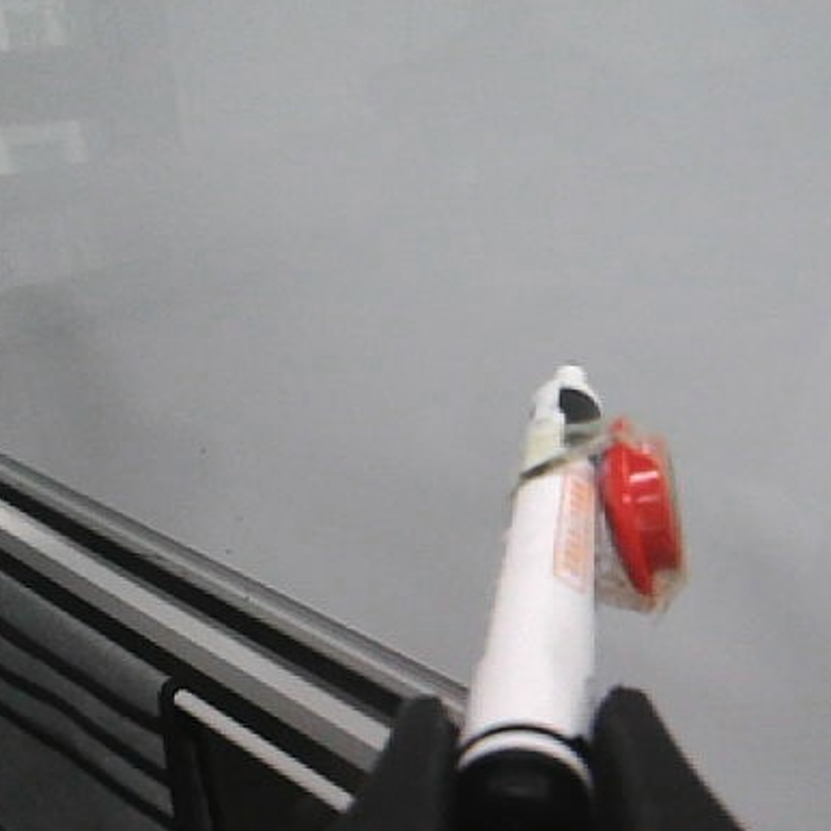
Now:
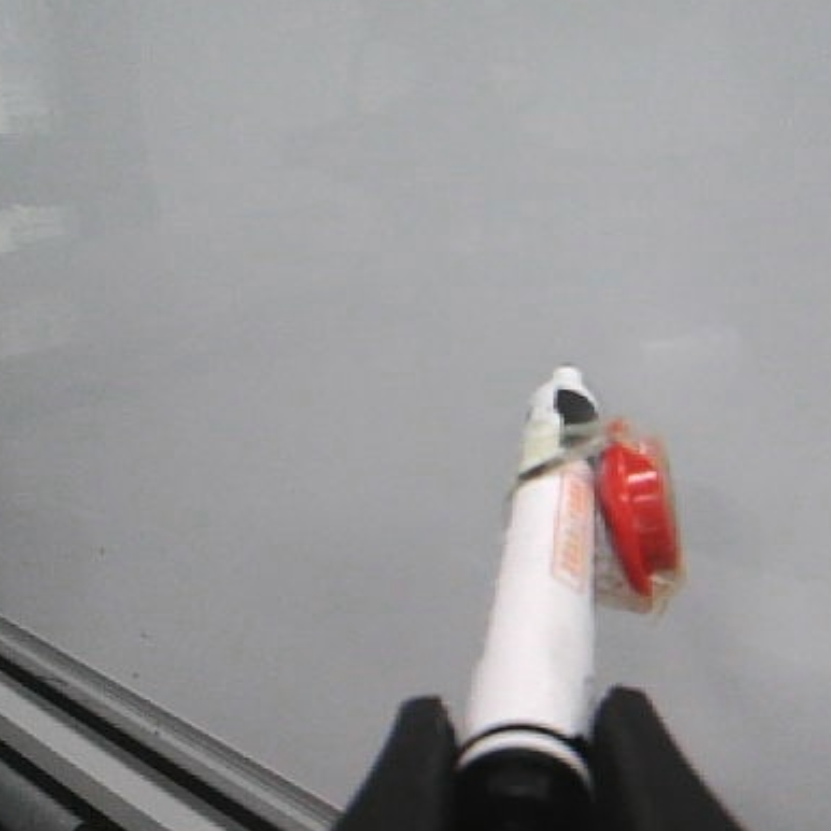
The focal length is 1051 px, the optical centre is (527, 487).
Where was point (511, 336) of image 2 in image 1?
[555, 292]
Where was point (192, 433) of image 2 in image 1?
[288, 356]
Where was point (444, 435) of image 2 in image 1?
[500, 365]
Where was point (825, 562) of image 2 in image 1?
[782, 465]
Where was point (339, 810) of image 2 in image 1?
[403, 658]
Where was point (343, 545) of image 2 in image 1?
[414, 449]
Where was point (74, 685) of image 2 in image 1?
[172, 562]
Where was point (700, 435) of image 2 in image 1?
[695, 371]
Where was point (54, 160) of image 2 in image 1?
[172, 127]
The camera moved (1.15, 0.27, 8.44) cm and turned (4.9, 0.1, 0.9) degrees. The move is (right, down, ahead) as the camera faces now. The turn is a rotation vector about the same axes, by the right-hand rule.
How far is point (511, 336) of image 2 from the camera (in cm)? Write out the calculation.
Match in image 1: (555, 292)
Lens distortion: small
Without the rotation = (555, 292) rotated by (-4.9, -0.1, -0.9) degrees = (551, 383)
Disparity in y = 383 - 336 = 47 px
Pixels from centre = 383 - 487 = -104 px
Depth = (focal length × move down - pixels from centre × move ahead) / disparity = (1051 × 0.27 - (-104) × 8.44) / 47 = (283.77 - (-877.76)) / 47 = 1161.53 / 47 = 24.7 cm
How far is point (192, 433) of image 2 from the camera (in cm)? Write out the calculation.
Match in image 1: (288, 356)
Lens distortion: small
Without the rotation = (288, 356) rotated by (-4.9, -0.1, -0.9) degrees = (286, 450)
Disparity in x = 286 - 192 = 94 px
Pixels from centre = 286 - 527 = -241 px
Depth = (focal length × move right - pixels from centre × move ahead) / disparity = (1051 × 1.15 - (-241) × 8.44) / 94 = (1208.65 - (-2034.04)) / 94 = 3242.69 / 94 = 34.5 cm
